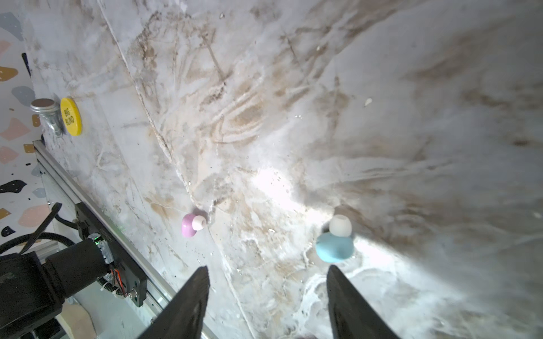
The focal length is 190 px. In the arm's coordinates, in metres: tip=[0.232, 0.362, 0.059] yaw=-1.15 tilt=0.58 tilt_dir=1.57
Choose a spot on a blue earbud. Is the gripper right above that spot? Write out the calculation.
Blue earbud: at (334, 249)
Where the gripper would land: (300, 234)
Offset right in the picture ≈ 0.024 m
Offset up in the picture ≈ 0.002 m
Picture right, in the arm's axes = (cos(yaw), sin(yaw)) = (cos(-1.15), sin(-1.15)) = (0.408, -0.913)
Picture up, in the arm's axes = (-sin(yaw), cos(yaw)) = (0.913, 0.408)
Move = offset right * picture right + offset up * picture up = 0.024 * (0.408, -0.913) + 0.002 * (0.913, 0.408) = (0.012, -0.021) m
New position = tip + move = (0.232, 0.362) + (0.012, -0.021) = (0.244, 0.341) m
Distance to move = sqrt(0.012^2 + (-0.021)^2) = 0.024 m
Lined up (within 0.02 m)? 0.024 >= 0.02, so no
